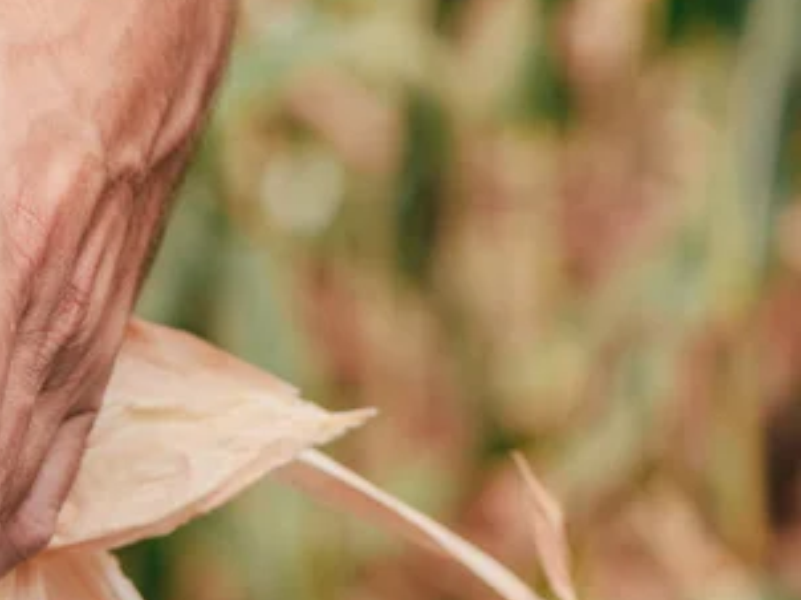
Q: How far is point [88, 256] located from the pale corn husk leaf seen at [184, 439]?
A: around 8.2 cm
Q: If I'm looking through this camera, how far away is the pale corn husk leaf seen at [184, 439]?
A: around 58.3 cm
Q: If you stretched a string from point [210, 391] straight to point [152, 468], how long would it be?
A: around 2.4 cm
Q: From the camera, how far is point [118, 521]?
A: around 56.8 cm
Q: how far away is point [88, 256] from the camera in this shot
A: around 51.5 cm
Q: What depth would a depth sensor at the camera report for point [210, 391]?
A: around 59.0 cm
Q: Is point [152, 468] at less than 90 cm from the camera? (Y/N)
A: Y
